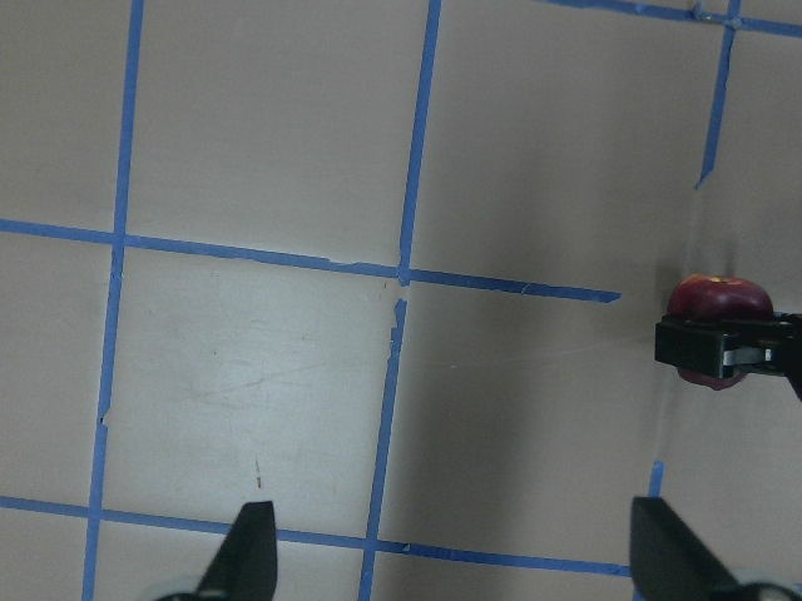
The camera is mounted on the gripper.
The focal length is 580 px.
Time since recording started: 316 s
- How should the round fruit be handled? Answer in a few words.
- Grip gently to avoid bruising.
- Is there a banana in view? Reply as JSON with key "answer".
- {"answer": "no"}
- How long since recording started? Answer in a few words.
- 316 seconds
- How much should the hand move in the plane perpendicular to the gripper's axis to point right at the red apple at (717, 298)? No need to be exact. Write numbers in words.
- Twenty-one centimetres right, three centimetres up
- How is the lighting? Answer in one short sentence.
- The lighting is rather dim, with soft shadows on the surface.
